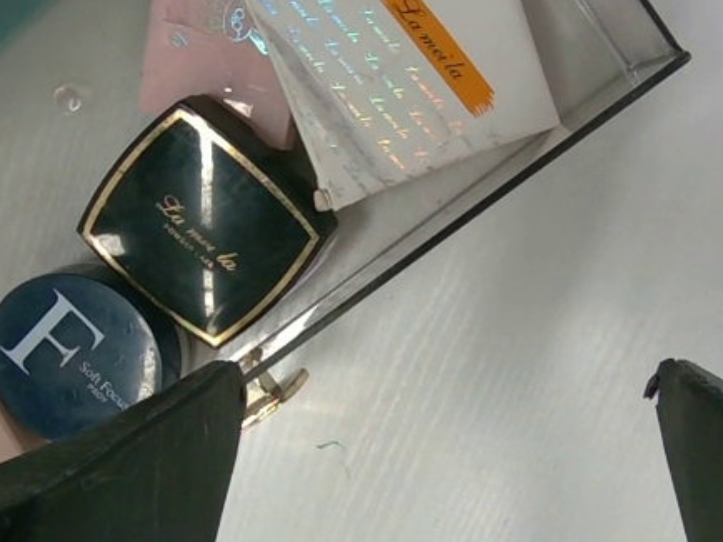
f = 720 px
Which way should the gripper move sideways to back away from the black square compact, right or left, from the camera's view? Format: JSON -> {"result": "right"}
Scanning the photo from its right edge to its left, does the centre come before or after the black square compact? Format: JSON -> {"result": "before"}
